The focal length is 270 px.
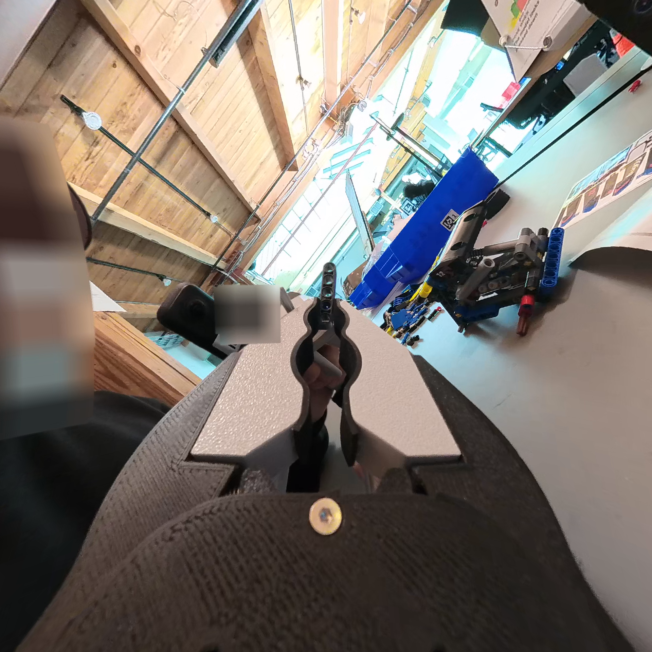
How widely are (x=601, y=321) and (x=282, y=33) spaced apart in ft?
15.859

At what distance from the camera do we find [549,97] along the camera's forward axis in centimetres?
182.9

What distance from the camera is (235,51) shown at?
2.984 m

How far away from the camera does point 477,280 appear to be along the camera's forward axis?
19.0 centimetres

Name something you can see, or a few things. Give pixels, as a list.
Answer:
- partly built car (494, 278)

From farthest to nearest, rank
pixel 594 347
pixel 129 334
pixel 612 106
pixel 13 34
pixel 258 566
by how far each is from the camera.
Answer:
1. pixel 13 34
2. pixel 129 334
3. pixel 612 106
4. pixel 594 347
5. pixel 258 566

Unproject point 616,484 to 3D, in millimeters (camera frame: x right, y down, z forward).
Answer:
(93, 50, 87)

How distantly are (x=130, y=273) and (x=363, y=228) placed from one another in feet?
12.172

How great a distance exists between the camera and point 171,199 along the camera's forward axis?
142.53 inches

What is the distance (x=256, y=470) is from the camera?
63 mm

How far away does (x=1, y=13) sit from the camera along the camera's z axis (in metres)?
1.056

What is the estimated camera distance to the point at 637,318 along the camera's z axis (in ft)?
0.388

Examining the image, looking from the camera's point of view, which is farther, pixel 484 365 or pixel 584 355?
pixel 484 365

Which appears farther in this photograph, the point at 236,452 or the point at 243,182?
the point at 243,182

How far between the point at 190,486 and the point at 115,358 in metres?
0.992

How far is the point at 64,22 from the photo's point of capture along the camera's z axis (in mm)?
1852

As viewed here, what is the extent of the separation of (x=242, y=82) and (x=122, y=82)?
1.520m

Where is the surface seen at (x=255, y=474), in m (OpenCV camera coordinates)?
(-0.015, 0.032, 0.059)
